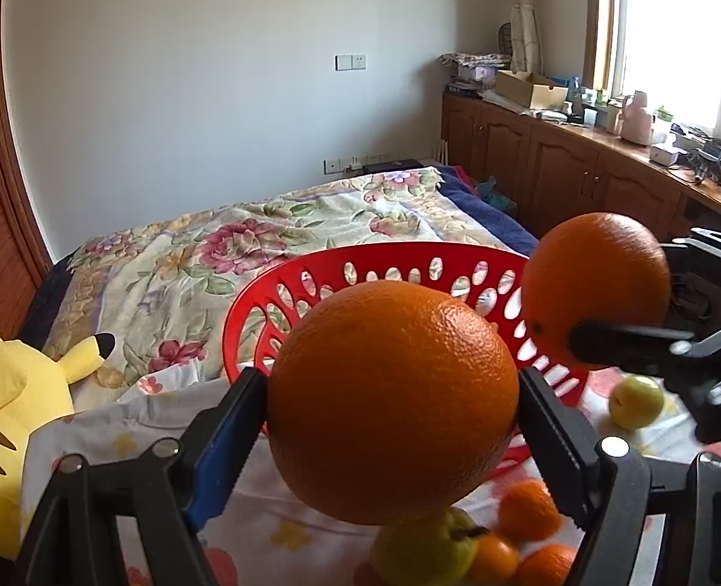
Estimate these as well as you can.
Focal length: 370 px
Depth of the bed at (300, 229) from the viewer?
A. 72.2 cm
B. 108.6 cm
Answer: B
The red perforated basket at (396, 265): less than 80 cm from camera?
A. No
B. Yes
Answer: B
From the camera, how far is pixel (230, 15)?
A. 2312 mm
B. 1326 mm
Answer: B
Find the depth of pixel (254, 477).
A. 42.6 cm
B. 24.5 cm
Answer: B
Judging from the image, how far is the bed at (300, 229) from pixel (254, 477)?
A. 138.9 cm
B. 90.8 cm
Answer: B
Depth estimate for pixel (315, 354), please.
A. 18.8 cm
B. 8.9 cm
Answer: B
